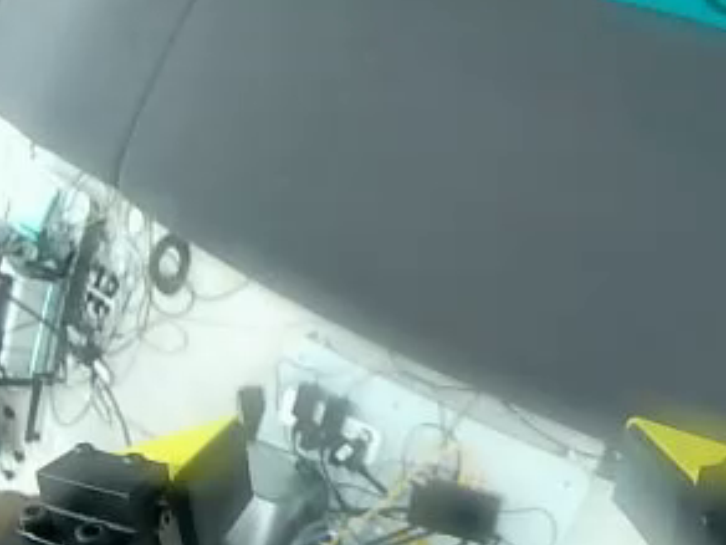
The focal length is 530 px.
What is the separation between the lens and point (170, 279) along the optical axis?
1701 millimetres

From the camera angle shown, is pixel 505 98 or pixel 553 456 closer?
pixel 505 98

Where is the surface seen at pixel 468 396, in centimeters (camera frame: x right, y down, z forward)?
(22.7, 27.6, 112.2)

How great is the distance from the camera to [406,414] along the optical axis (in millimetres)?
1162

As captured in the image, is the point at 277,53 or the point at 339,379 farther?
the point at 339,379

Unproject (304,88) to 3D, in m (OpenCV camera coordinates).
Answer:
(-0.071, -0.207, 0.571)

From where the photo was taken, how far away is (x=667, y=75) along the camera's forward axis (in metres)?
0.391

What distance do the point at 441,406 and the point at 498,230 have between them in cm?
76.0

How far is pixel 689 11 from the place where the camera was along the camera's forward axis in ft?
1.220

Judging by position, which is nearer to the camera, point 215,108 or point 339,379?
point 215,108

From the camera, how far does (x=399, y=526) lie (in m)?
1.114

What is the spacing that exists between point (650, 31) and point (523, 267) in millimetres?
259

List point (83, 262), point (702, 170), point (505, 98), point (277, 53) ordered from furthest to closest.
point (83, 262)
point (277, 53)
point (505, 98)
point (702, 170)

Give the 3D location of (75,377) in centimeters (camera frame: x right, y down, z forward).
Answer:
(-120.3, 44.1, 192.4)

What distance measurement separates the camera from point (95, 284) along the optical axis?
184.7 centimetres

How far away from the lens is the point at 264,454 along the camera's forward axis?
1256 millimetres

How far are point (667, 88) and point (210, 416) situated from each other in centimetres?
152.8

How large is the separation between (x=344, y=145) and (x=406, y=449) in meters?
0.816

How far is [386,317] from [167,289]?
1.391 metres

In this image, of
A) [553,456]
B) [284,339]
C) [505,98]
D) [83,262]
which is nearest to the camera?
[505,98]

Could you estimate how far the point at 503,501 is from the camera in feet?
3.420

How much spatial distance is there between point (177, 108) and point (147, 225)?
1.228 m

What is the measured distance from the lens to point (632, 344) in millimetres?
389
